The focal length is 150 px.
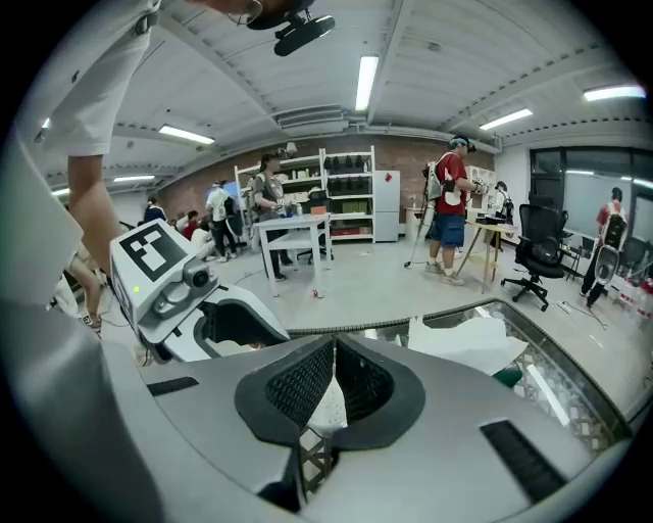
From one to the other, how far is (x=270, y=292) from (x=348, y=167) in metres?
2.754

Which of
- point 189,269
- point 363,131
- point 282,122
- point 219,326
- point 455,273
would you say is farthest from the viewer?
point 363,131

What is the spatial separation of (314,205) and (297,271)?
4.244 ft

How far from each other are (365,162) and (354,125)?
3.182 feet

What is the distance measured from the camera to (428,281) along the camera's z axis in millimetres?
1728

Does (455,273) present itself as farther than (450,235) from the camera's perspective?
Yes

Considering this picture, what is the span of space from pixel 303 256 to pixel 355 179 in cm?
194.1

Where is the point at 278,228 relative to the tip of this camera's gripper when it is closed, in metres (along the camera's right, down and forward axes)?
(-0.493, -0.338, 1.233)

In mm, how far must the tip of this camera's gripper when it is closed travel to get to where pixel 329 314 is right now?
1339

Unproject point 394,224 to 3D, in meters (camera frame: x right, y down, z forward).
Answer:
(1.348, -0.784, 3.230)

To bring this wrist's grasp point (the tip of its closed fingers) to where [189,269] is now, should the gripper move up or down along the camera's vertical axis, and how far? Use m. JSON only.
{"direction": "up", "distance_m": 0.044}

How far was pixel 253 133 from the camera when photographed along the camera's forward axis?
9.497 ft

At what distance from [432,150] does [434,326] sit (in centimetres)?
457.8

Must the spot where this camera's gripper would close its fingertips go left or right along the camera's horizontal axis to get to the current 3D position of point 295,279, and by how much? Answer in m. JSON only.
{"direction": "left", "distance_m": 0.502}

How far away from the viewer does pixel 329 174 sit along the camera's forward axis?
2.976m

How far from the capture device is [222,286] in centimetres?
16.0

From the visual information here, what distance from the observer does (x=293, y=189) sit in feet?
11.249

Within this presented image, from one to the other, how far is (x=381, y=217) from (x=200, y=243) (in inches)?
161.54

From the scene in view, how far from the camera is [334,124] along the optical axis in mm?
2608

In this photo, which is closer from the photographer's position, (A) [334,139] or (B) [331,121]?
(B) [331,121]

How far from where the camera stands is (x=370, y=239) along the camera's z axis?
3.721 meters

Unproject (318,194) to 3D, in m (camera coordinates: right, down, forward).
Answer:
(-0.263, -1.193, 2.694)

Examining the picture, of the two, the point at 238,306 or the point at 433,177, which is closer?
the point at 238,306

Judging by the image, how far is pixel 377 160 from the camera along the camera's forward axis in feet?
10.726

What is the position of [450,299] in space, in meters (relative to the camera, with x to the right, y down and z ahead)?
(1.214, 0.416, 1.349)

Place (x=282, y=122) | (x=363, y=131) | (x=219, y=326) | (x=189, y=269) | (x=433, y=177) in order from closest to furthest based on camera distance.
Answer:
(x=189, y=269), (x=219, y=326), (x=433, y=177), (x=282, y=122), (x=363, y=131)

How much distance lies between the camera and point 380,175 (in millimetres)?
2830
